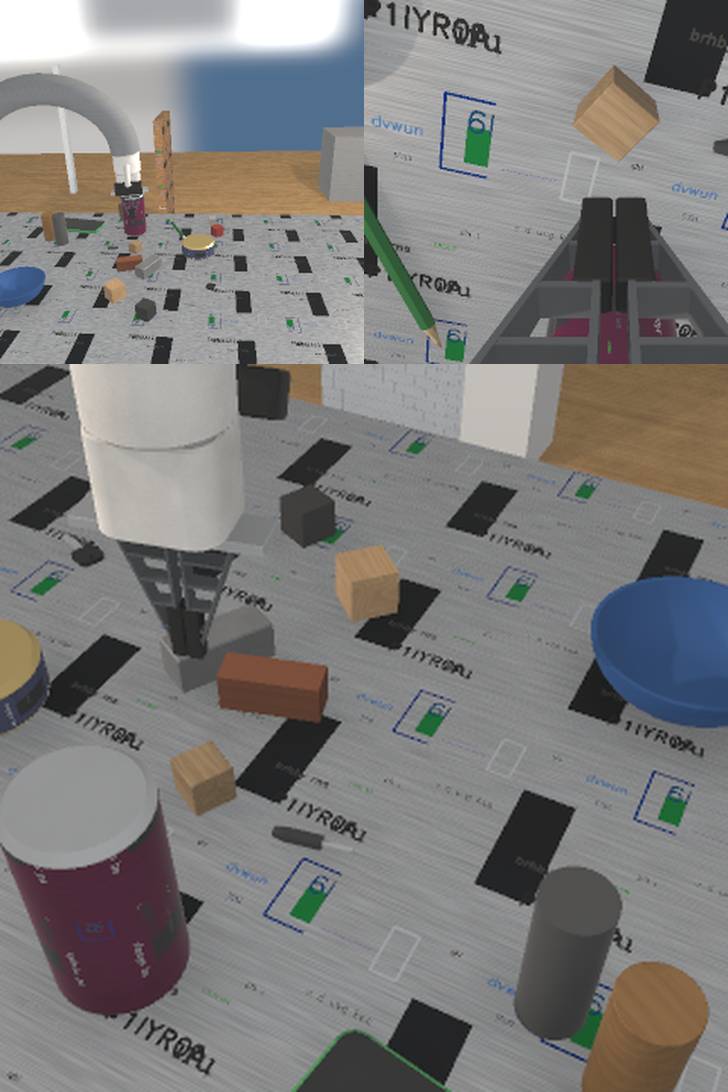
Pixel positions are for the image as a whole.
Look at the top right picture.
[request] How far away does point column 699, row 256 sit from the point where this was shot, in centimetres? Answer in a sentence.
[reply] In camera coordinates, point column 699, row 256 has a depth of 23.9cm.
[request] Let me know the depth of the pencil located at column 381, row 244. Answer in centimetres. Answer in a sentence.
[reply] The pencil located at column 381, row 244 lies at roughly 25.6cm from the camera.
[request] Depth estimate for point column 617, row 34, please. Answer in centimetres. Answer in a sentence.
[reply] Point column 617, row 34 lies at roughly 18.6cm from the camera.
